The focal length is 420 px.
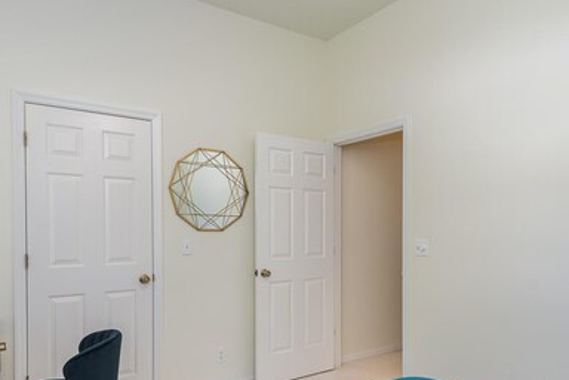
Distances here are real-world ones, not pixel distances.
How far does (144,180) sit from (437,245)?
6.96ft

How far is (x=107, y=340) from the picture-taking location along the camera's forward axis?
195 centimetres

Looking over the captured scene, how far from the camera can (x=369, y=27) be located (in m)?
3.63

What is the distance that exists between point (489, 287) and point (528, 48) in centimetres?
142

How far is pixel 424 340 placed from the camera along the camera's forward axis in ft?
9.59

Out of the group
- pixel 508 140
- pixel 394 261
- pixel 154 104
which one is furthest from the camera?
pixel 394 261

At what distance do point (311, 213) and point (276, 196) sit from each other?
0.39m

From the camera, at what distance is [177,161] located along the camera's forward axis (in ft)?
10.3

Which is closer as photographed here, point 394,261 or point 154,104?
point 154,104

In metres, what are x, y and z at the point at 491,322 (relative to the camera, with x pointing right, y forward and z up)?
(1.30, 2.54, -0.84)

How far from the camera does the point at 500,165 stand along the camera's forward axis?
8.54 feet

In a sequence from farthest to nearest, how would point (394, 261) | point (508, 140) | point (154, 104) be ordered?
point (394, 261) > point (154, 104) > point (508, 140)

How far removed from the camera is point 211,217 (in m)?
3.24

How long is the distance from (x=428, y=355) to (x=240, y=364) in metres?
1.47

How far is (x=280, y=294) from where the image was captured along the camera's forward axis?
3.40m

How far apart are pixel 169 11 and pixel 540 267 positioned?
119 inches

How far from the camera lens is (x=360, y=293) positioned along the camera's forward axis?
13.1 ft

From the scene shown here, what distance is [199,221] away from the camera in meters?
3.19

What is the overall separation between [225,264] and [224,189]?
0.60 meters

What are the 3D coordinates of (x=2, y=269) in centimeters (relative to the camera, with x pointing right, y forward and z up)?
(-169, 246, -48)

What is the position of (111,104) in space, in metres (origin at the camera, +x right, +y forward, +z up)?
(-1.17, 2.92, 0.56)

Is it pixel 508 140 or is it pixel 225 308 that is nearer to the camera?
pixel 508 140

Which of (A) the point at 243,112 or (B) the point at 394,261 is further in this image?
(B) the point at 394,261
